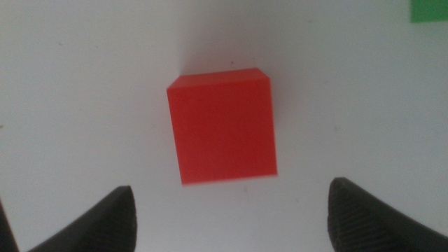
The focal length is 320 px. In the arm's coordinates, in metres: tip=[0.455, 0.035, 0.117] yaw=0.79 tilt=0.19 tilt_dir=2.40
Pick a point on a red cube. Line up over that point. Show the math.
Red cube: pixel (224, 126)
Going straight down, the gripper lands at: (235, 175)
Error right in the image ≈ -0.005 m
Error up in the image ≈ 0.025 m
Image right, in the arm's axes = (cos(yaw), sin(yaw)) = (cos(0.79), sin(0.79)) = (0.704, 0.710)
Image up, in the arm's axes = (-sin(yaw), cos(yaw)) = (-0.710, 0.704)
Move = error right · image right + error up · image up = -0.005 · (0.704, 0.710) + 0.025 · (-0.710, 0.704) = (-0.021, 0.014) m
New position = tip + move = (0.455, 0.035) + (-0.021, 0.014) = (0.434, 0.049) m
Distance to move = √((-0.021)² + 0.014²) = 0.025 m
Lined up before the move (within 0.02 m)? 0.025 ≥ 0.02, so no
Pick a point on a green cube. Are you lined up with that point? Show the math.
Green cube: pixel (427, 10)
Going straight down, the gripper lands at: (235, 175)
Error right in the image ≈ 0.113 m
Error up in the image ≈ 0.077 m
Image right, in the arm's axes = (cos(yaw), sin(yaw)) = (cos(0.79), sin(0.79)) = (0.704, 0.710)
Image up, in the arm's axes = (-sin(yaw), cos(yaw)) = (-0.710, 0.704)
Move = error right · image right + error up · image up = 0.113 · (0.704, 0.710) + 0.077 · (-0.710, 0.704) = (0.025, 0.134) m
New position = tip + move = (0.455, 0.035) + (0.025, 0.134) = (0.480, 0.169) m
Distance to move = √(0.025² + 0.134²) = 0.136 m
Lined up (within 0.02 m)? 0.136 ≥ 0.02, so no
